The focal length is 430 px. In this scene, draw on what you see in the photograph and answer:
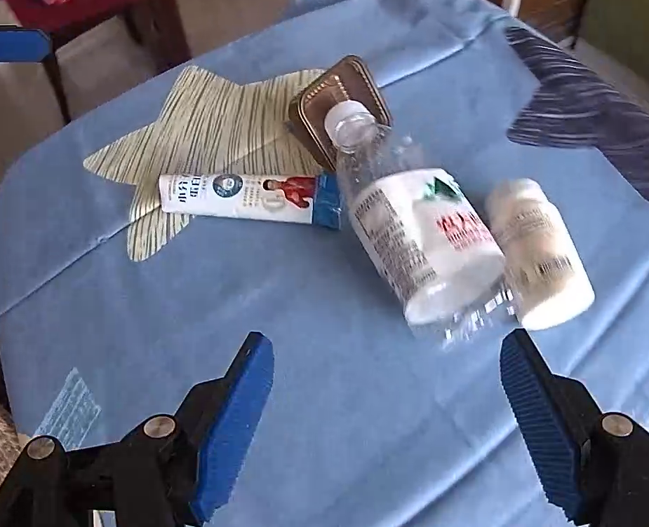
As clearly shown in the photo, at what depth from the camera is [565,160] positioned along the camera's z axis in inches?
11.55

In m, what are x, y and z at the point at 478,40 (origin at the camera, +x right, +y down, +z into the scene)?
(0.145, -0.216, 0.361)

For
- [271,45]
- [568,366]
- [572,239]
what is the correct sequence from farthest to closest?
1. [271,45]
2. [572,239]
3. [568,366]

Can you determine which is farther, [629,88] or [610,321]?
[629,88]

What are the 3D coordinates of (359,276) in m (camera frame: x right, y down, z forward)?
(0.021, 0.008, 0.265)

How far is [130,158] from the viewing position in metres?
0.34

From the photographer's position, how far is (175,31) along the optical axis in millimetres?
1465

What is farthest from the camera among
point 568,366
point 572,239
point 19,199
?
point 19,199

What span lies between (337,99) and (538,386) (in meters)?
0.25

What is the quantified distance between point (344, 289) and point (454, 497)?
0.449 ft

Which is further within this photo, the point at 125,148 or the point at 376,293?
the point at 125,148

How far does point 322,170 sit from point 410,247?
4.90 inches

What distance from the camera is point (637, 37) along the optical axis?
3.886ft

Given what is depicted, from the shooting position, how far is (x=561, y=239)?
21.4 cm

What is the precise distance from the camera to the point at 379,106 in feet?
0.99

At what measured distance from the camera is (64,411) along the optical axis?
235 millimetres

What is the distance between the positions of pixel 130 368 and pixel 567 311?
0.26 meters

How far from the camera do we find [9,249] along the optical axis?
30.3 cm

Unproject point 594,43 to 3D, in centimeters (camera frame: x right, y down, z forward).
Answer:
(111.3, -92.5, 138.3)

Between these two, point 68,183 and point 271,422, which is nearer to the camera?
point 271,422

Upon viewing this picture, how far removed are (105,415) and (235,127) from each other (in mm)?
238

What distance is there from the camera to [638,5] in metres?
1.09

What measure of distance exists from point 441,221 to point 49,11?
65.12 inches
